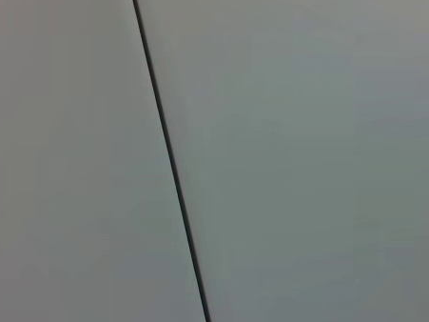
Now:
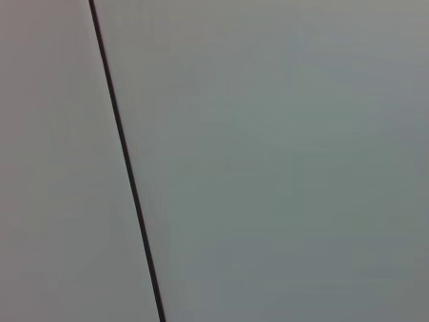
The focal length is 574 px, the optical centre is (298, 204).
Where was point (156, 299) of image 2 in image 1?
[189, 245]
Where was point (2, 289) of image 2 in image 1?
[44, 229]
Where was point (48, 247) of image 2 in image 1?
[87, 192]
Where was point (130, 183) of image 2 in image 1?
[164, 135]
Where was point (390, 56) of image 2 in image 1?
[416, 21]
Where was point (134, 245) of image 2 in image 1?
[168, 193]
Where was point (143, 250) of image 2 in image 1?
[176, 198]
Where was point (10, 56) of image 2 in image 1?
[49, 9]
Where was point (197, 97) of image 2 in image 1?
[228, 55]
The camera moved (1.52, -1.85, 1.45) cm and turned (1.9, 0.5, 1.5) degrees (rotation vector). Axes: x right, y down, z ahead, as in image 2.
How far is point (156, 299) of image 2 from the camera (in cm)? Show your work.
Same point in image 1: (189, 245)
Lens distortion: small
Without the rotation = (189, 245) rotated by (-1.9, -0.5, -1.5) degrees = (185, 267)
Disparity in y = 267 - 299 = -32 px
Pixels from centre = 267 - 204 = 63 px
Depth = (focal length * move down - pixels from centre * move ahead) / disparity = (574 * (-1.85) - 63 * 1.45) / (-32) = (-1061.9 - 91.35) / (-32) = -1153.25 / (-32) = 36.0 cm
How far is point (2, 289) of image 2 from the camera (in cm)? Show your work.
Same point in image 1: (44, 229)
Lens distortion: small
Without the rotation = (44, 229) rotated by (-1.9, -0.5, -1.5) degrees = (38, 255)
Disparity in x = 38 - 2 = 36 px
Pixels from centre = 38 - 298 = -260 px
Depth = (focal length * move right - pixels from centre * move ahead) / disparity = (574 * 1.52 - (-260) * 1.45) / 36 = (872.48 - (-377)) / 36 = 1249.48 / 36 = 34.7 cm
